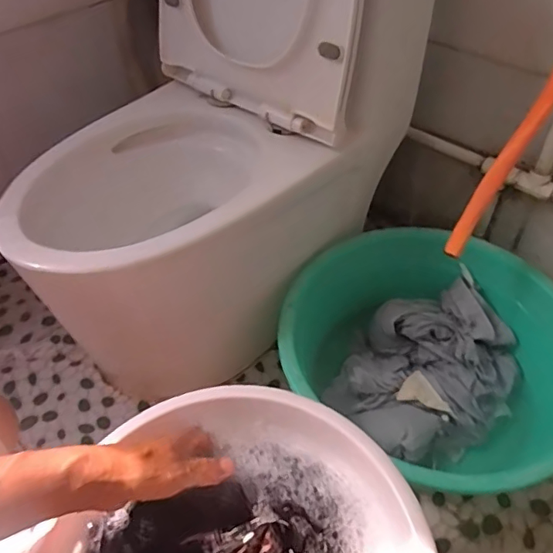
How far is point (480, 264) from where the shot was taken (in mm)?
948

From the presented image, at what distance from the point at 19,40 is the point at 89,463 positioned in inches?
33.67

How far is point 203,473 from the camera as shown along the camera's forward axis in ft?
1.53

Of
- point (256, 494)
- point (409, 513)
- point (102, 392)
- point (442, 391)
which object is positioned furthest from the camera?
point (102, 392)

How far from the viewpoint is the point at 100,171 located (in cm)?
82.3

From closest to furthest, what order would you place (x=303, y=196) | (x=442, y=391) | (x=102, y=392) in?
(x=303, y=196) → (x=442, y=391) → (x=102, y=392)

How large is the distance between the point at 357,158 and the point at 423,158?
290 millimetres

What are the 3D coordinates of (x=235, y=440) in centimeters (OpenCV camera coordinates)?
(-4.3, 17.0, 55.2)

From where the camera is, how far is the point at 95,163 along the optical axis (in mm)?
827

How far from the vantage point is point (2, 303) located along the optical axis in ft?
3.38

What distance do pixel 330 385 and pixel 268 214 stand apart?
0.34 metres

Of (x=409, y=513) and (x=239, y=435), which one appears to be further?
(x=239, y=435)

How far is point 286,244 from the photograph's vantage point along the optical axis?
826mm

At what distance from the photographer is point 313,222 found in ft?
2.77

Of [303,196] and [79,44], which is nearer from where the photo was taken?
[303,196]

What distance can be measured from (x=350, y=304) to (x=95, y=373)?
474mm

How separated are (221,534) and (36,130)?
2.963 ft

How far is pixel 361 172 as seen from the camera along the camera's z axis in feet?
2.90

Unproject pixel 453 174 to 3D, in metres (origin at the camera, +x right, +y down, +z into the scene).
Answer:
(0.367, -0.211, 1.083)

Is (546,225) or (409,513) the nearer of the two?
(409,513)

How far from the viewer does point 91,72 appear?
1.07 metres

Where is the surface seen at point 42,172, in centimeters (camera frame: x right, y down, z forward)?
(-34.2, -15.2, 75.9)

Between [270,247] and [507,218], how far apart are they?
1.648 feet
